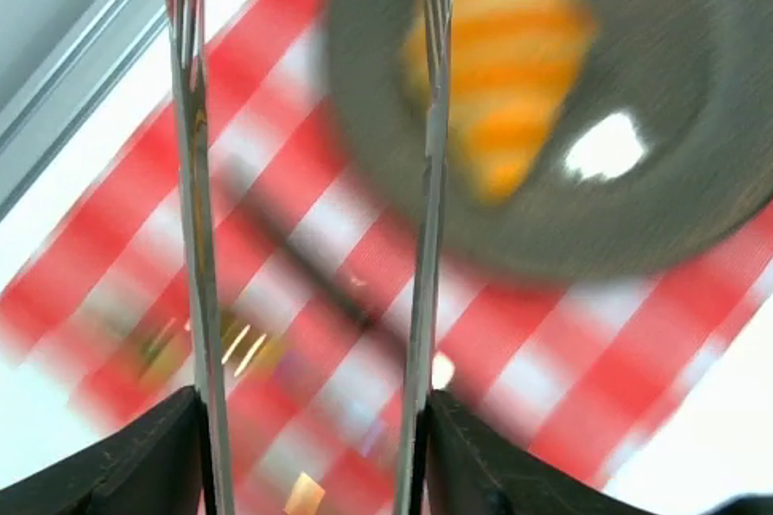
> Drag the dark speckled plate at pixel (695,107) horizontally toward the nearest side edge of the frame. Which of its sides is at the back, right or left?
left
> Could the gripper sweep through the whole left half of the photo and hit the part of the red-checked cloth at pixel (576,370)?
no
> To get the dark speckled plate at pixel (695,107) out of the picture by the longest sideways route, do I slide it right or left?
left
